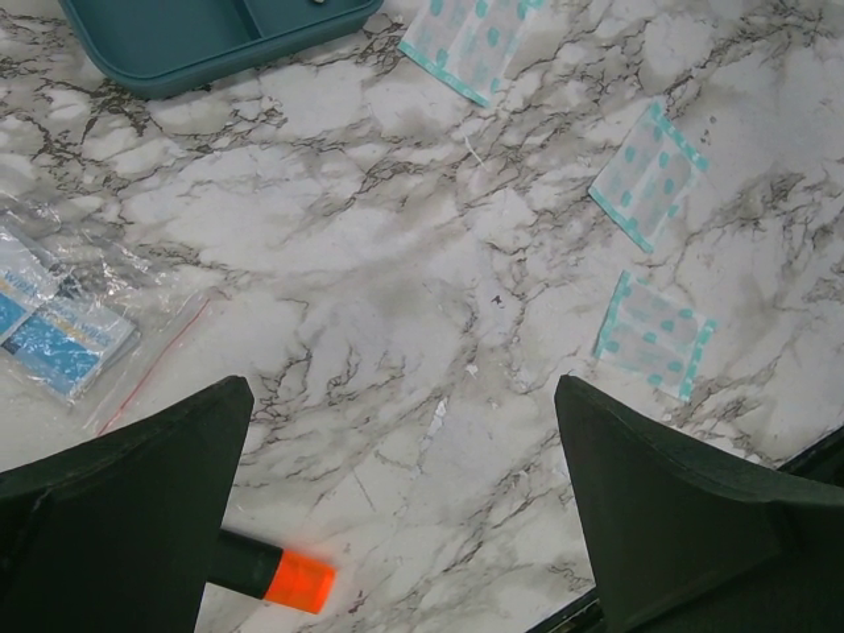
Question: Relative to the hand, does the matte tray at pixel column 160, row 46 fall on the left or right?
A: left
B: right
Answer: A

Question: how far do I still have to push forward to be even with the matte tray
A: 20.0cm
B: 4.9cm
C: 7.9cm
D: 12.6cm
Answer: A

